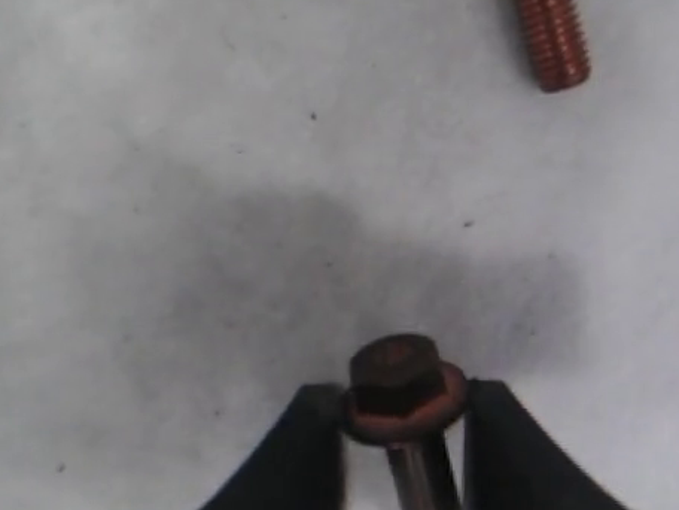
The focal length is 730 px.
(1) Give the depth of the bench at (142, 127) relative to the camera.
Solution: 12.4 centimeters.
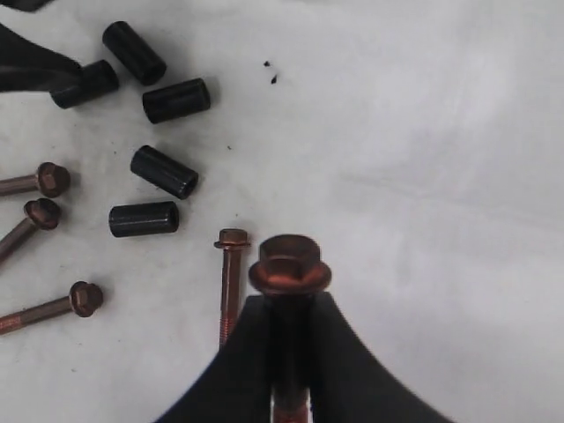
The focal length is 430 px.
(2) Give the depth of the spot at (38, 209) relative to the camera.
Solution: 22.9 centimeters.
